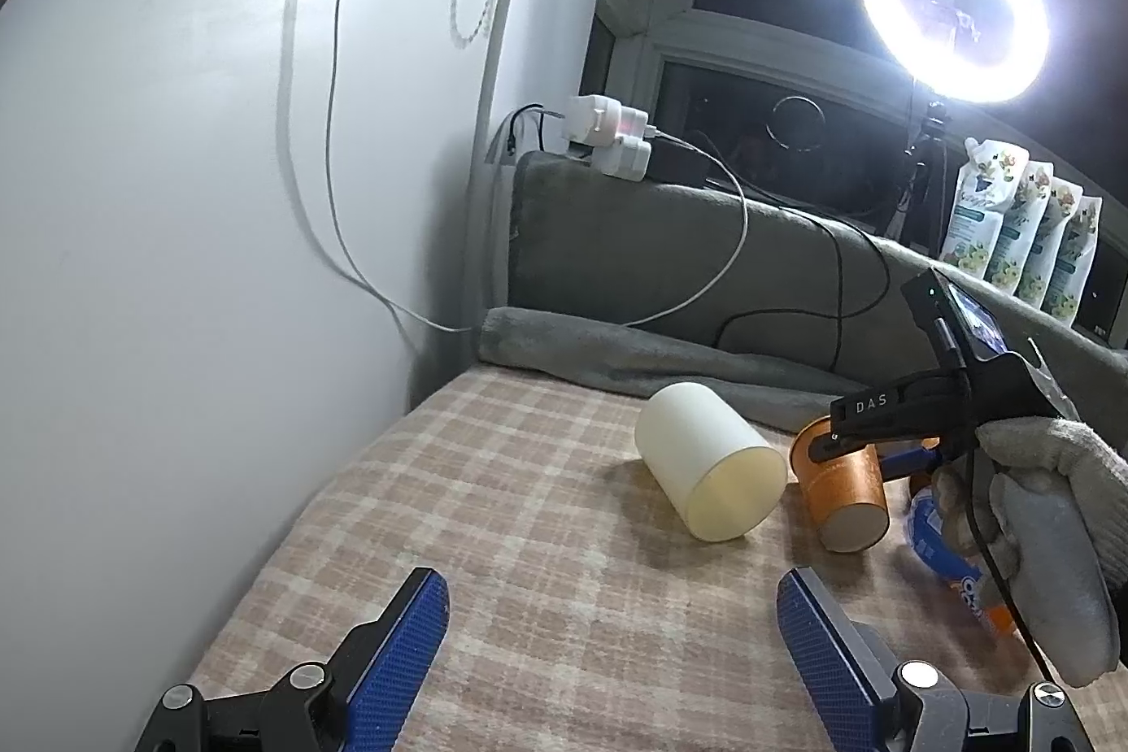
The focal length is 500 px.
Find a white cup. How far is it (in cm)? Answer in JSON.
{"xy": [711, 462], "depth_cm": 27.8}
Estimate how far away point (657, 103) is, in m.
1.02
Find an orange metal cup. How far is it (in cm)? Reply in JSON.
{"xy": [842, 491], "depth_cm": 30.5}
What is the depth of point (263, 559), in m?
0.28
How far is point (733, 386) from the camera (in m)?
0.46
